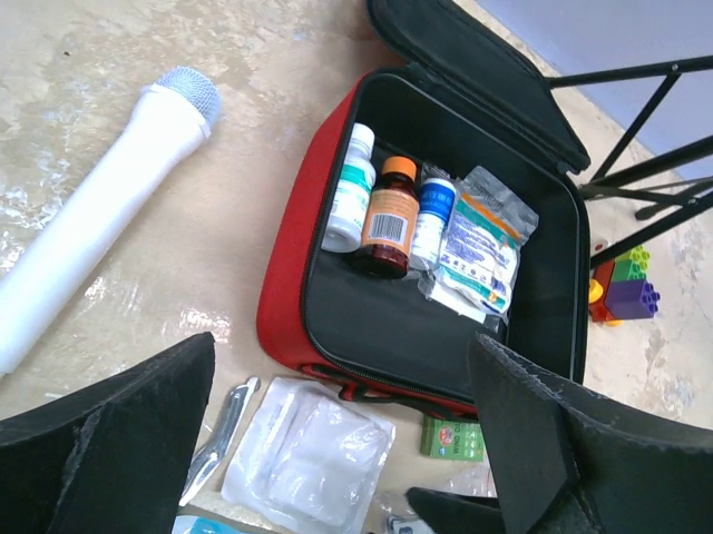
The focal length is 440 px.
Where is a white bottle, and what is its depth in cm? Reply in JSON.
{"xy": [342, 234], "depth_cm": 31.3}
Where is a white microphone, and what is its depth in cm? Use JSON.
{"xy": [176, 111], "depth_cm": 27.2}
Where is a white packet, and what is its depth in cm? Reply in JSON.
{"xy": [310, 455], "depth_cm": 31.3}
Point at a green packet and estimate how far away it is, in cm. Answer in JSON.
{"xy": [449, 439], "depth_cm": 36.0}
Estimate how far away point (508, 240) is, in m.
0.434
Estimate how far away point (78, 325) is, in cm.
26.1
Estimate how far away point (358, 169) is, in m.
0.325
